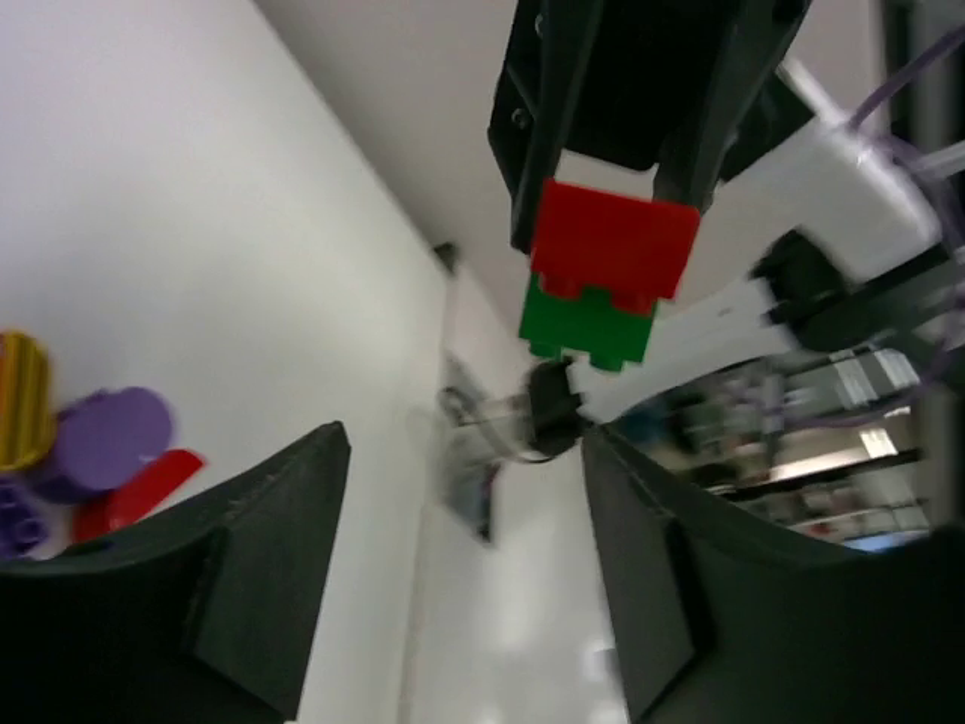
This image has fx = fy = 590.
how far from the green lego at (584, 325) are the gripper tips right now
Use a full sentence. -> Measured at the fingertips, my distance to the green lego at (584, 325) is 1.6 inches.
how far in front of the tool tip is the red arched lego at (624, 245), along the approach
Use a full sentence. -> Only counting the approach direction, the red arched lego at (624, 245) is forward of the fingertip plane by 0.6 inches.
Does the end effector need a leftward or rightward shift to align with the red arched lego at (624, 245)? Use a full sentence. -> From the hand's current position, the red arched lego at (624, 245) is to the right.
